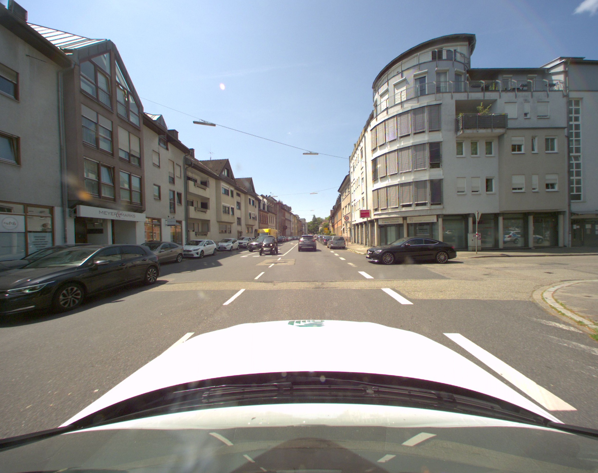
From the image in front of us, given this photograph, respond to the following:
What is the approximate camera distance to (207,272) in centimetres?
966

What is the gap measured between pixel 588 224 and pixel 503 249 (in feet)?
23.8

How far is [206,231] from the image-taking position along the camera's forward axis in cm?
2910

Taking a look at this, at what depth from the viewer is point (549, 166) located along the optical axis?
1642cm

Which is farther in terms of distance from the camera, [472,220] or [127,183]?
[472,220]

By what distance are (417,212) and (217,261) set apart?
591 inches

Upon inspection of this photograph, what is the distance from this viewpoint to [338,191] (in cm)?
4472

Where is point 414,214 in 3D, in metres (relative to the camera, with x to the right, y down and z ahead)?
(8.62, -1.59, 17.38)

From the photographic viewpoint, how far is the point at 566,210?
17.0 m

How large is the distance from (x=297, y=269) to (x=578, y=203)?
22701 mm

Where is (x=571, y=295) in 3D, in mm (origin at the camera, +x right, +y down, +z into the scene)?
(6404, 1425, 5338)

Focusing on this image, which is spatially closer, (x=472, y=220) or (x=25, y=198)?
(x=25, y=198)

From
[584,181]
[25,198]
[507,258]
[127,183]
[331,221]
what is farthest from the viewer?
[331,221]

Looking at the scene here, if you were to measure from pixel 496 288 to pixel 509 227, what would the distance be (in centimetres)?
1555

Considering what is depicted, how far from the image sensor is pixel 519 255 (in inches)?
558

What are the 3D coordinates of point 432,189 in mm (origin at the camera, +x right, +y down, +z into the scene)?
(9656, -3344, 16751)

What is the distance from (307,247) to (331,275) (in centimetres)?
1203

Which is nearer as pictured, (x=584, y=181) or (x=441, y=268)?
(x=441, y=268)

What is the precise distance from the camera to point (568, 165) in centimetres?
1695

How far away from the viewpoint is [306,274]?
29.3ft

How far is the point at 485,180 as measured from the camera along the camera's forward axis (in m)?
16.8

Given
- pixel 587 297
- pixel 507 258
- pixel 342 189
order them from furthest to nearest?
pixel 342 189 > pixel 507 258 > pixel 587 297

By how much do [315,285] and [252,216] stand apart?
1570 inches
